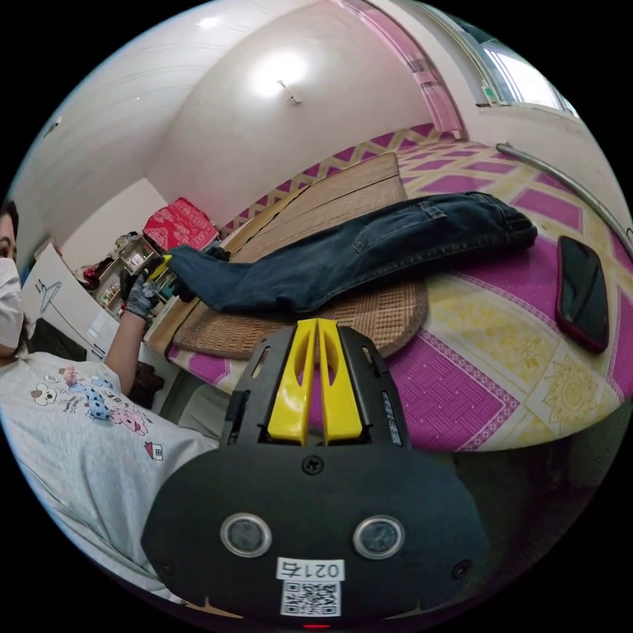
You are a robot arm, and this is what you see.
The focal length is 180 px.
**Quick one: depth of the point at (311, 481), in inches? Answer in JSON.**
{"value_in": 1.5}

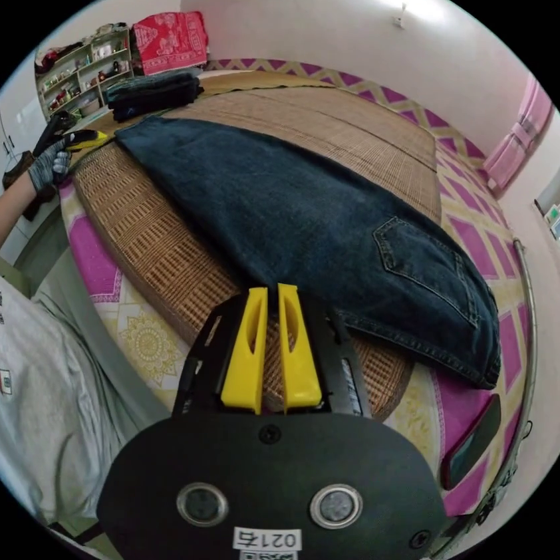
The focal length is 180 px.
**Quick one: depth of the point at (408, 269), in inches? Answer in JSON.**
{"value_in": 7.9}

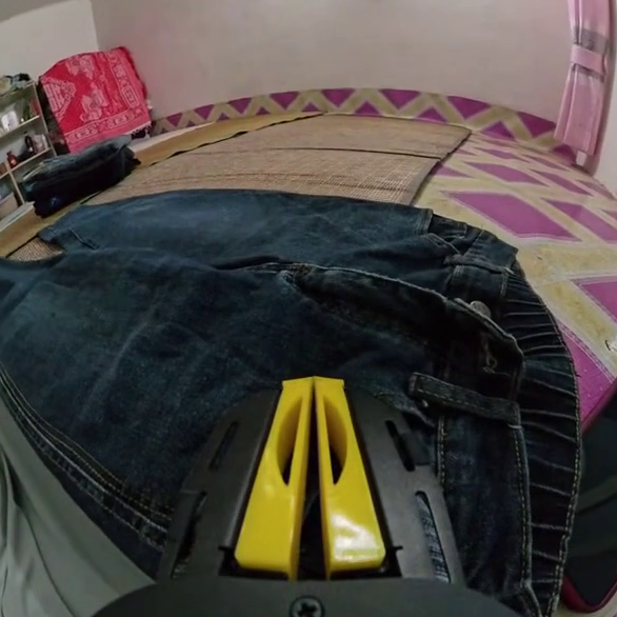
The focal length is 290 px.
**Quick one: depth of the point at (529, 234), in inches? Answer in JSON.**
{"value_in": 14.1}

